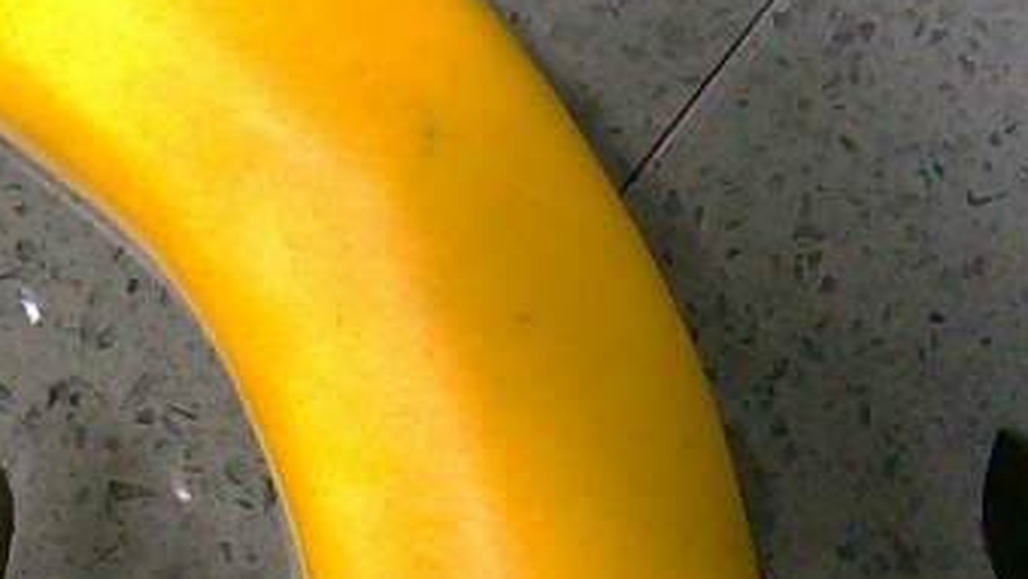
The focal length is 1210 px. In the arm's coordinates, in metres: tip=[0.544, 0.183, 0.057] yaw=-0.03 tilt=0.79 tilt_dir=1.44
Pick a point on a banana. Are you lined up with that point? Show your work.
Banana: at (183, 13)
Spot straight below the gripper: (458, 466)
Error right in the picture ≈ -0.024 m
Error up in the picture ≈ 0.034 m
Picture right, in the arm's axes = (cos(yaw), sin(yaw)) = (cos(-0.03), sin(-0.03)) = (1.000, -0.030)
Picture up, in the arm's axes = (-sin(yaw), cos(yaw)) = (0.030, 1.000)
Move = error right * picture right + error up * picture up = -0.024 * (1.000, -0.030) + 0.034 * (0.030, 1.000) = (-0.023, 0.035) m
Target = tip + move = (0.544, 0.183) + (-0.023, 0.035) = (0.521, 0.218) m
Distance to move = sqrt((-0.023)^2 + 0.035^2) = 0.042 m
Lined up (within 0.02 m)? 0.042 >= 0.02, so no
